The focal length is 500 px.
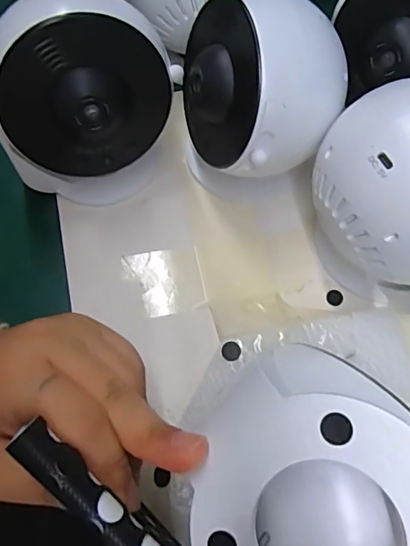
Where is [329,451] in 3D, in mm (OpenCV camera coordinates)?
(40, 56, 162)

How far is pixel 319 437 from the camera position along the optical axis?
0.163 m

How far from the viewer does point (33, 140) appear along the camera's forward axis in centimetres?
28.6

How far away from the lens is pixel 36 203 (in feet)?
1.107

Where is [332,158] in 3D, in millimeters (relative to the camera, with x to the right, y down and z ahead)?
(65, -59, 251)

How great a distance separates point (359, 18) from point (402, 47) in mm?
41

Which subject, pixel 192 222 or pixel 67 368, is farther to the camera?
pixel 192 222

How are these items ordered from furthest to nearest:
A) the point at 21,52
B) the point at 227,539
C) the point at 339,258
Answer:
the point at 339,258 > the point at 21,52 > the point at 227,539

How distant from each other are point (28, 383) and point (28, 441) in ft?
0.081

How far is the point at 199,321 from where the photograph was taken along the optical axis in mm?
310

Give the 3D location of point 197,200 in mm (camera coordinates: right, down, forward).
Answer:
(-5, -52, 345)

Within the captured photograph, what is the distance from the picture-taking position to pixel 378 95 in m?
0.251

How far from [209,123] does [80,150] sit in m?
0.080

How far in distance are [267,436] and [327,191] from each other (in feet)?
0.439

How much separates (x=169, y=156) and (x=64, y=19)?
130 millimetres

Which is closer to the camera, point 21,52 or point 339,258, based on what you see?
point 21,52

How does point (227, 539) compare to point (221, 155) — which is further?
point (221, 155)

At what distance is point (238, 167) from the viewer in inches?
11.26

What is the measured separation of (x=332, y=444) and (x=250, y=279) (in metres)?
0.167

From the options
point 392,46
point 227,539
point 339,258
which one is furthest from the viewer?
point 339,258

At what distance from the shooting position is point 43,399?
0.577 feet

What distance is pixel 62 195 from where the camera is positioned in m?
0.344

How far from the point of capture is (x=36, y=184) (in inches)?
13.02
